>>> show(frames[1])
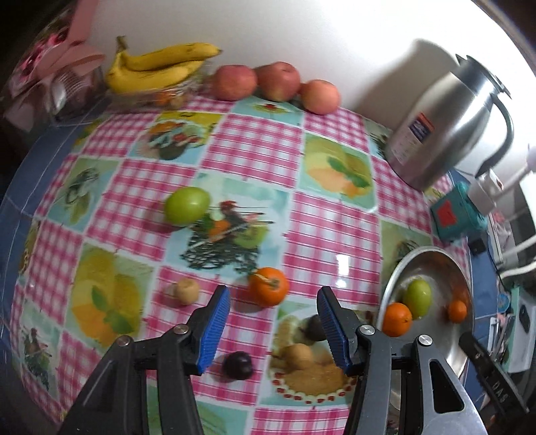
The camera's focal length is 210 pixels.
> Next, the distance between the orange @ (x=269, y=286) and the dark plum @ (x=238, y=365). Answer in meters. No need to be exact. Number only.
0.08
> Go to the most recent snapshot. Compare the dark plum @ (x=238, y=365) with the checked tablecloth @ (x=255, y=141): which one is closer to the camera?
dark plum
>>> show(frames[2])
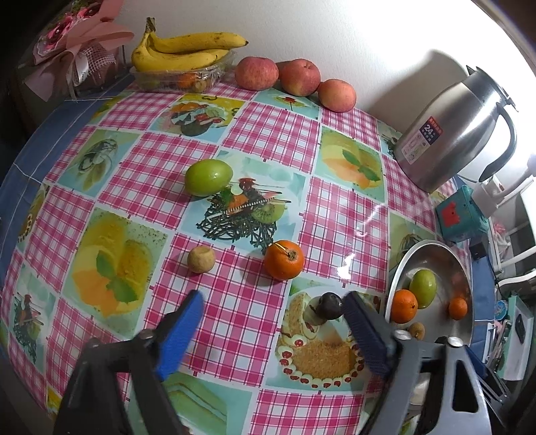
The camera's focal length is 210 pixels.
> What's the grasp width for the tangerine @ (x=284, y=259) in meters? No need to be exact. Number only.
0.04
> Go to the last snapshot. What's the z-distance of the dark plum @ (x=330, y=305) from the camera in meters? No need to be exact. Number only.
0.18
